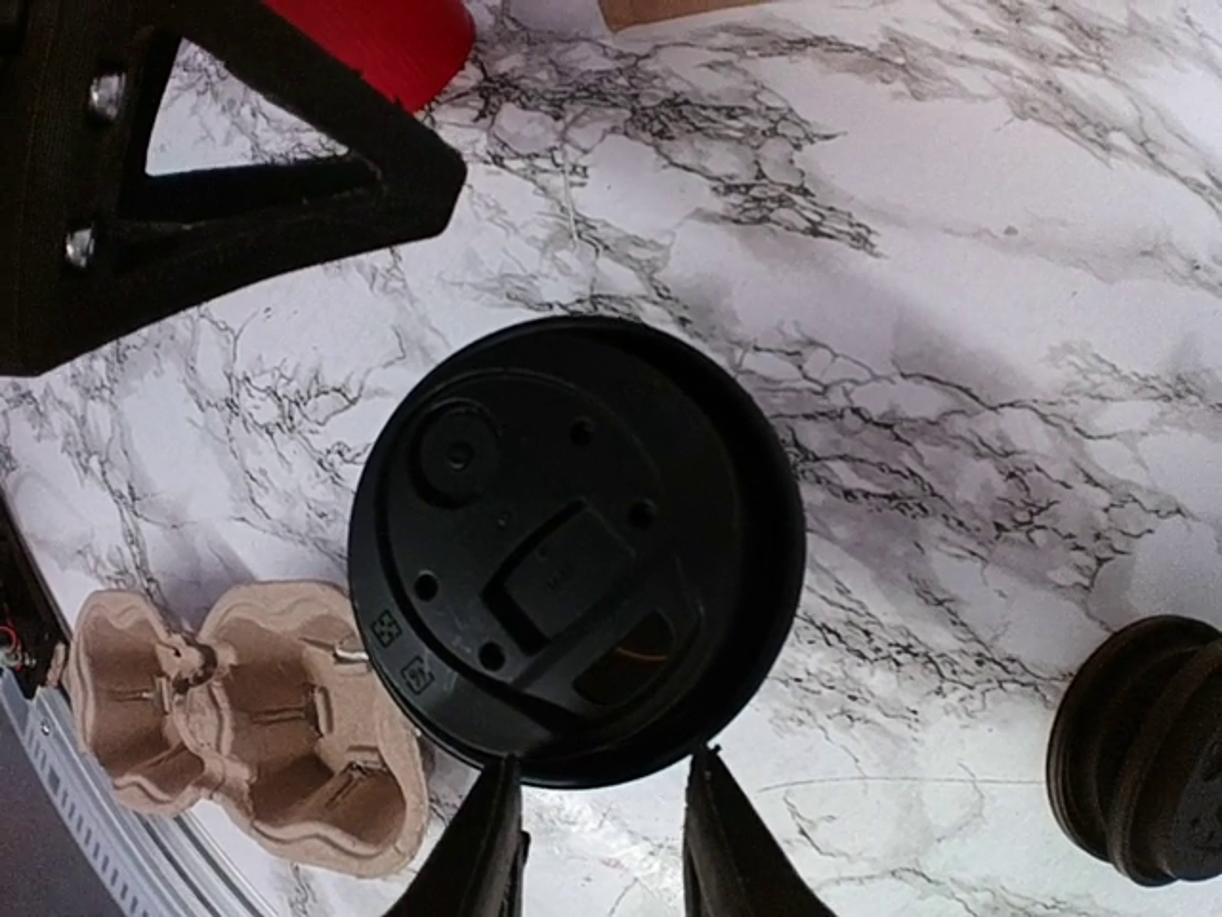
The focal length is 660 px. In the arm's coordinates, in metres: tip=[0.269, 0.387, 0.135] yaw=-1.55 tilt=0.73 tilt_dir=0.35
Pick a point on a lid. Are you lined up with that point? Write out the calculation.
Lid: pixel (579, 535)
Spot straight below the gripper: (602, 786)
Gap right in the image ≈ -0.003 m
Gap up in the image ≈ 0.040 m
Image right, in the arm's axes = (cos(yaw), sin(yaw)) = (cos(-1.55), sin(-1.55)) = (0.021, -1.000)
Image up, in the arm's axes = (-sin(yaw), cos(yaw)) = (1.000, 0.021)
Move = gap right · image right + gap up · image up = -0.003 · (0.021, -1.000) + 0.040 · (1.000, 0.021) = (0.040, 0.004) m
Target = tip + move = (0.269, 0.387) + (0.040, 0.004) = (0.309, 0.391) m
Distance to move = √(0.040² + 0.004²) = 0.040 m
Lined up (within 0.02 m)? 0.040 ≥ 0.02, so no
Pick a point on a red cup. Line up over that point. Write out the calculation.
Red cup: pixel (409, 46)
Spot straight below the gripper: (602, 786)
Gap right in the image ≈ -0.115 m
Gap up in the image ≈ 0.280 m
Image right, in the arm's axes = (cos(yaw), sin(yaw)) = (cos(-1.55), sin(-1.55)) = (0.021, -1.000)
Image up, in the arm's axes = (-sin(yaw), cos(yaw)) = (1.000, 0.021)
Move = gap right · image right + gap up · image up = -0.115 · (0.021, -1.000) + 0.280 · (1.000, 0.021) = (0.278, 0.121) m
Target = tip + move = (0.269, 0.387) + (0.278, 0.121) = (0.547, 0.508) m
Distance to move = √(0.278² + 0.121²) = 0.303 m
Already lined up (within 0.02 m)? 0.303 ≥ 0.02, so no
